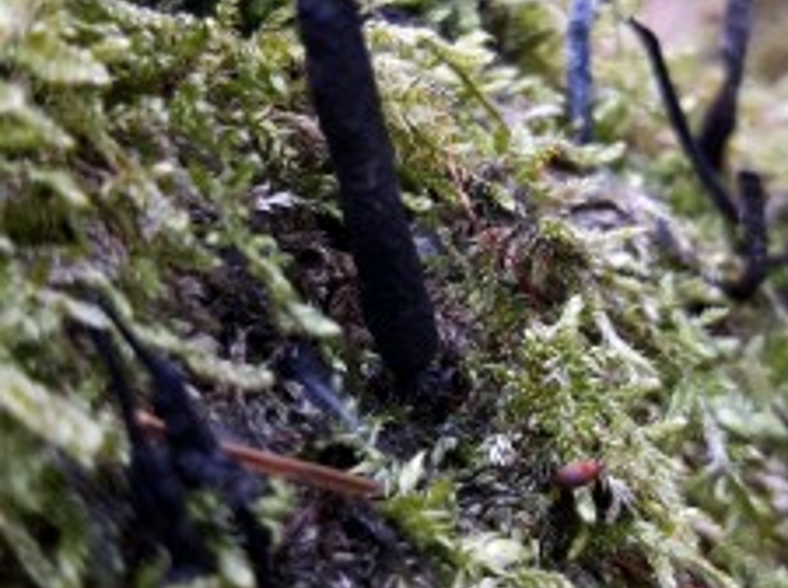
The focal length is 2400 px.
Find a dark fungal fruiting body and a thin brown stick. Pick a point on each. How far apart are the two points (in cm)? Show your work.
Dark fungal fruiting body: at (362, 162), depth ≈ 19.6 cm
Thin brown stick: at (285, 467), depth ≈ 19.0 cm
Gap in the image plane ≈ 2.5 cm
Depth gap = 19.6 − 19.0 = 0.6 cm
Distance = √(gap in the image plane² + depth gap²) = √(2.5² + 0.6²) = 2.6 cm
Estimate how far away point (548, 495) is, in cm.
20.7
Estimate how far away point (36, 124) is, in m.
0.188
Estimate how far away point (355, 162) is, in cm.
19.6
